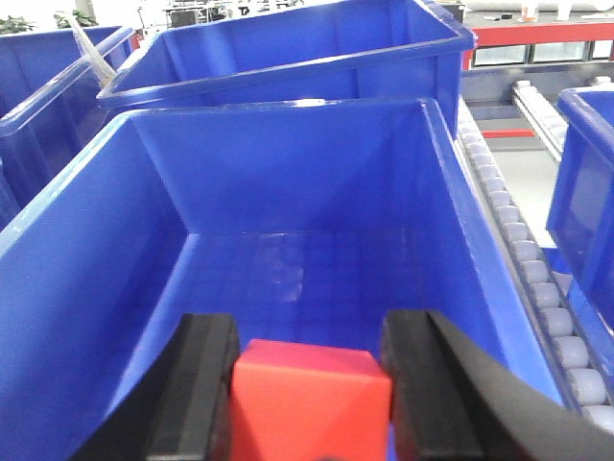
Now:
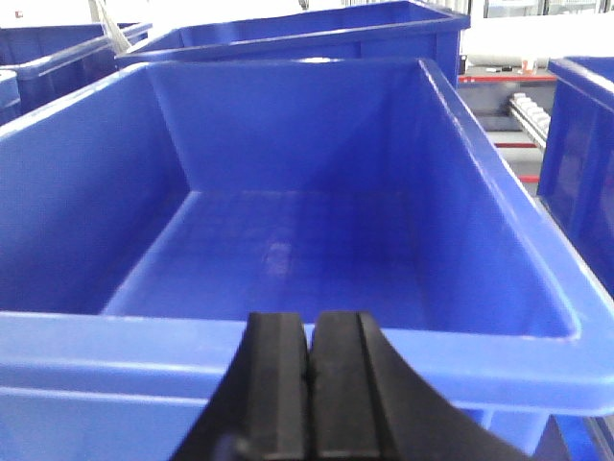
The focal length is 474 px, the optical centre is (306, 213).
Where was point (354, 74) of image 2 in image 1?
[353, 117]
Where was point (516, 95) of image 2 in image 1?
[520, 83]
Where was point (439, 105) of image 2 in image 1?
[447, 185]
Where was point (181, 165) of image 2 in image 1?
[177, 210]
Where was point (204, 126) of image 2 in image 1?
[198, 172]
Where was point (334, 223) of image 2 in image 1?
[339, 273]
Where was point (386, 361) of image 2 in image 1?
on the gripper
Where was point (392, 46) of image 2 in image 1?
[391, 70]
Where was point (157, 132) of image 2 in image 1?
[150, 182]
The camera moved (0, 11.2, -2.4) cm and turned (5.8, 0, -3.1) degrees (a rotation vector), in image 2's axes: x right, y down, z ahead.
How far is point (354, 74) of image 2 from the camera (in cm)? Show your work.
In image 1: (353, 117)
Lens distortion: small
Without the rotation = (353, 117) rotated by (-5.8, 0, 3.1) degrees = (356, 169)
Disparity in y = 169 − 74 = 95 px
Pixels from centre = 169 − 213 = -44 px
Depth = (focal length × move down − pixels from centre × move ahead) ÷ disparity = (474 × 11.2 − (-44) × (-2.4)) ÷ 95 = (5308.8 − 105.6) ÷ 95 = 5203.2 ÷ 95 = 54.8 cm
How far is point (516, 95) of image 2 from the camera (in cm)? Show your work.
In image 1: (520, 83)
Lens distortion: small
Without the rotation = (520, 83) rotated by (-5.8, 0, 3.1) degrees = (521, 145)
Disparity in y = 145 − 95 = 50 px
Pixels from centre = 145 − 213 = -68 px
Depth = (focal length × move down − pixels from centre × move ahead) ÷ disparity = (474 × 11.2 − (-68) × (-2.4)) ÷ 50 = (5308.8 − 163.2) ÷ 50 = 5145.6 ÷ 50 = 102.9 cm
